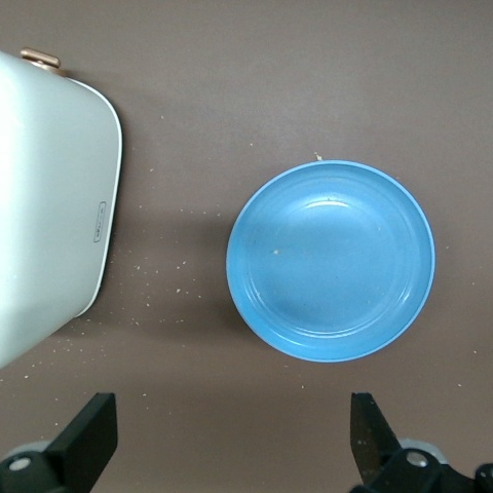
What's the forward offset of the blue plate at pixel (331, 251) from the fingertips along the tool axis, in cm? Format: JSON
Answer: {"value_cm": 23.7}
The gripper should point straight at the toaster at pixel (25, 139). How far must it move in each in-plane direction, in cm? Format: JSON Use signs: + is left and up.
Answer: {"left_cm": 12.9, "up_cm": 12.2}
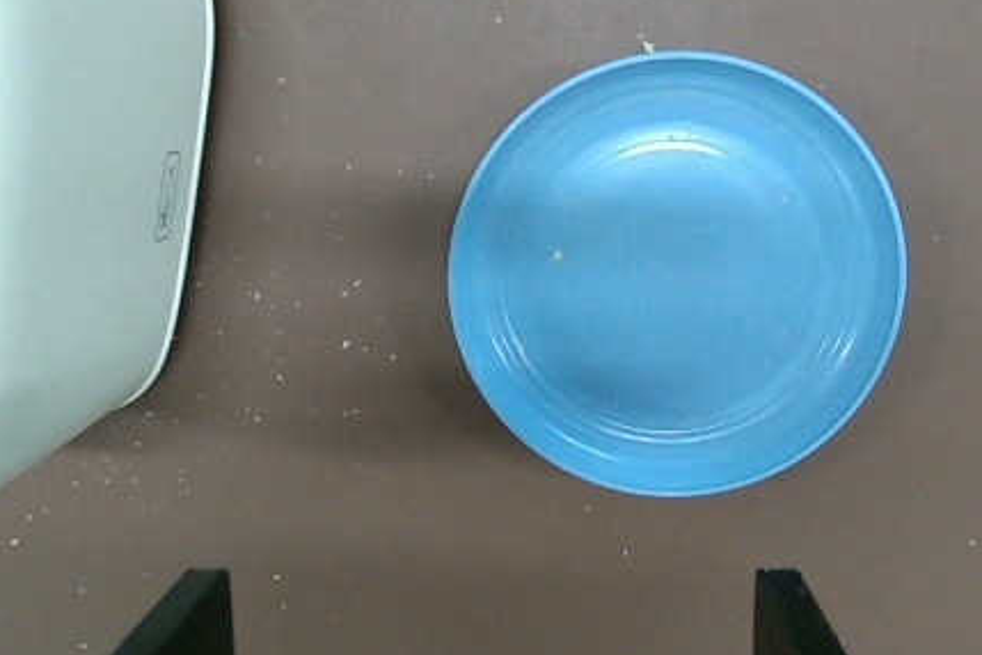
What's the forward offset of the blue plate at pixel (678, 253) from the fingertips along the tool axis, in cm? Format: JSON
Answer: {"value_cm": 24.3}
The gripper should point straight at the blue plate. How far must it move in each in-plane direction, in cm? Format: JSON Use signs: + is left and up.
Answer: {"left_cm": -6.6, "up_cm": 4.1}
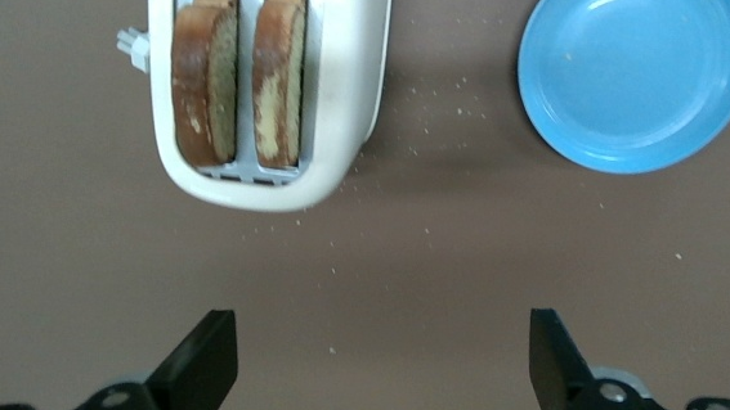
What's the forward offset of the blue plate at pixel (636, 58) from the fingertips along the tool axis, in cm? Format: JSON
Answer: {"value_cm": 28.9}
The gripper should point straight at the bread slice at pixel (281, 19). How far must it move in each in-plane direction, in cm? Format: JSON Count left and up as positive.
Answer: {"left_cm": 5.9, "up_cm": 11.1}
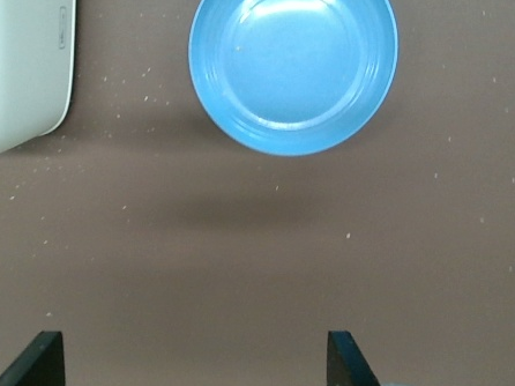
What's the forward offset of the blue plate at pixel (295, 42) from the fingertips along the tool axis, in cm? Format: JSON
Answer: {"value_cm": 29.2}
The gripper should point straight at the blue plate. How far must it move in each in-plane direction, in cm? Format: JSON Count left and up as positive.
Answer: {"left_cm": -7.8, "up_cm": 16.5}
